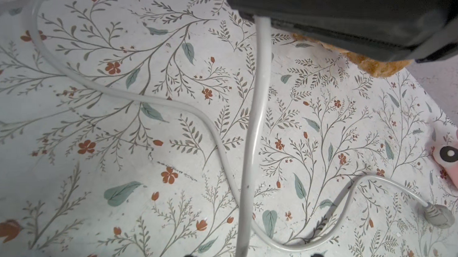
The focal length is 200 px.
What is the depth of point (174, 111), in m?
0.236
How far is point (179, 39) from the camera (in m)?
0.266
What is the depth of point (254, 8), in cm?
7.8
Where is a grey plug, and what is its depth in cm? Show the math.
Pixel: (439, 216)
Endpoints: (424, 213), (454, 219)
Apparent size = sqrt((454 - 424)^2 + (219 - 213)^2) = 31 px
Real size ≈ 4.6 cm
Depth = focal length * real size / apparent size = 200 * 4.6 / 31 = 29.7 cm
